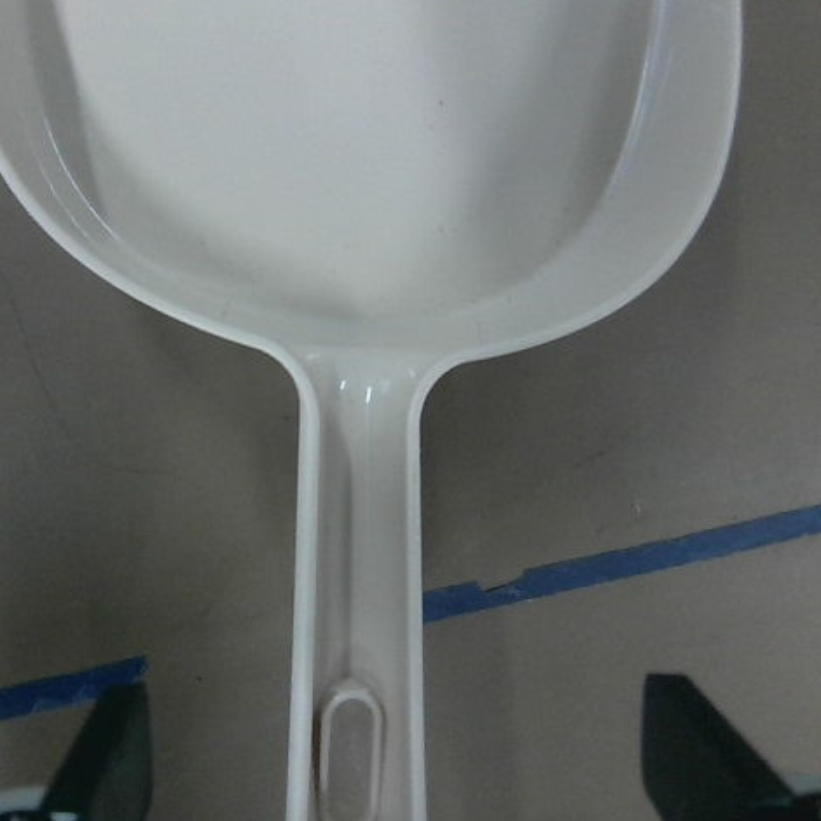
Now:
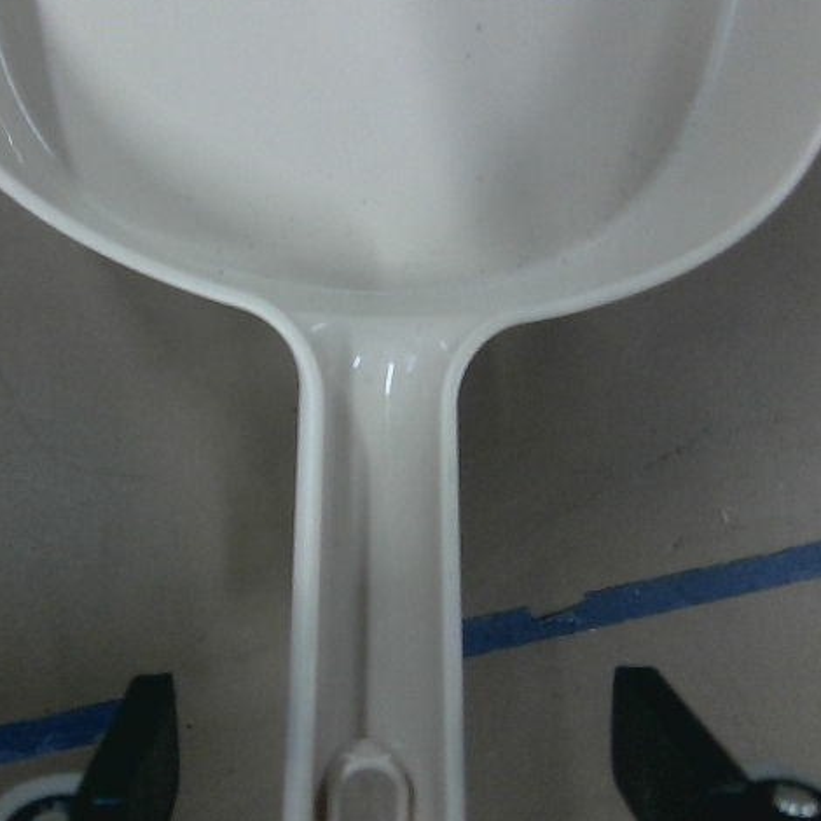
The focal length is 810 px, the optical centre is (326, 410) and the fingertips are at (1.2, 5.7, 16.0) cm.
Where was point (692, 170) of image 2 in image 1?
[610, 228]
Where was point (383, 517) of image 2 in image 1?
[362, 512]
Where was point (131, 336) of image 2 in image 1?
[152, 356]
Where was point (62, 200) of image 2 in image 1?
[98, 245]
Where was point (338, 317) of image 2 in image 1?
[327, 348]
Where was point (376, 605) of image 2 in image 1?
[356, 578]
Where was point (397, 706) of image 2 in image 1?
[372, 653]
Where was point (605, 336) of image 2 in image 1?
[543, 356]
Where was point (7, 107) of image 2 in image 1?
[51, 164]
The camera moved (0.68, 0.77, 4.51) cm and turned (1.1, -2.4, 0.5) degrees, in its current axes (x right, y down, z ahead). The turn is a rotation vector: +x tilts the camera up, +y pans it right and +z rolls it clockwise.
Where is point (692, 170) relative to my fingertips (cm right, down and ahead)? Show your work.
Same point in image 1: (610, 228)
Lens distortion: small
Corrected for the turn = (610, 228) rotated by (-1.1, 2.4, -0.5) degrees = (646, 239)
Disparity in y = 239 − 170 = 69 px
Pixels from centre = 239 − 410 = -171 px
Depth = (focal length × move down − pixels from centre × move ahead) / disparity = (810 × 0.77 − (-171) × 4.51) / 69 = (623.7 − (-771.21)) / 69 = 1394.91 / 69 = 20.2 cm
Right of the camera = (x − centre x) × depth / focal length = (692 − 326) × 20.2 / 810 = 9.1 cm
Down from the camera = (y − centre y) × depth / focal length = (170 − 410) × 20.2 / 810 = -6.0 cm
Offset = (right, down, depth) − fingertips = (9.1, -6.0, 20.2) − (1.2, 5.7, 16.0) = (7.9, -11.7, 4.2) cm
Is that point where the fingertips would close? no
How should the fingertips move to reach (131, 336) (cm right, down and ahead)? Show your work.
Same point in image 1: (152, 356)
Lens distortion: small
Corrected for the turn = (152, 356) rotated by (-1.1, 2.4, -0.5) degrees = (187, 373)
Disparity in x = 187 − 131 = 56 px
Pixels from centre = 187 − 326 = -139 px
Depth = (focal length × move right − pixels from centre × move ahead) / disparity = (810 × 0.68 − (-139) × 4.51) / 56 = (550.8 − (-626.89)) / 56 = 1177.69 / 56 = 21.0 cm
Right of the camera = (x − centre x) × depth / focal length = (131 − 326) × 21.0 / 810 = -5.1 cm
Down from the camera = (y − centre y) × depth / focal length = (336 − 410) × 21.0 / 810 = -1.9 cm
Offset = (right, down, depth) − fingertips = (-5.1, -1.9, 21.0) − (1.2, 5.7, 16.0) = (-6.3, -7.6, 5.0) cm
Is that point where the fingertips would close? no
